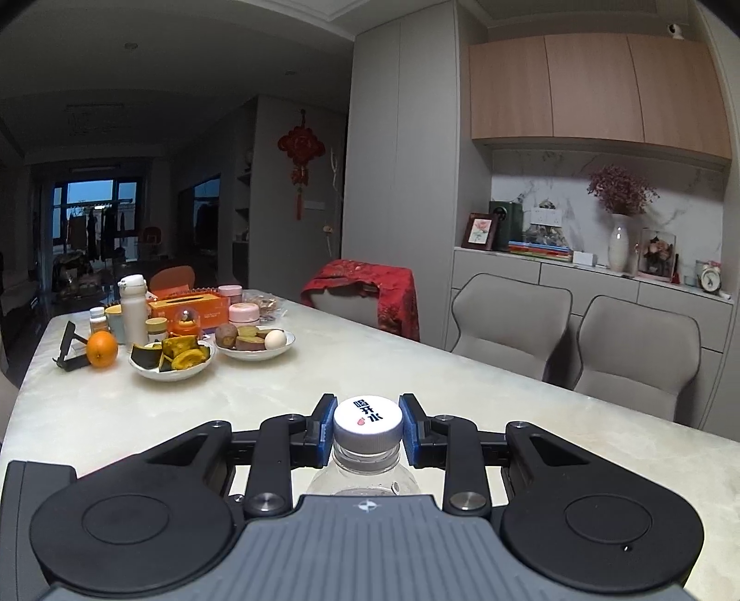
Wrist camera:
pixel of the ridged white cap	column 367, row 421
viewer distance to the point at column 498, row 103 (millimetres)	1271
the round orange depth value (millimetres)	431
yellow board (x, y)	No yellow board in view.
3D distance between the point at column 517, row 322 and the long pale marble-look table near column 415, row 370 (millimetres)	449
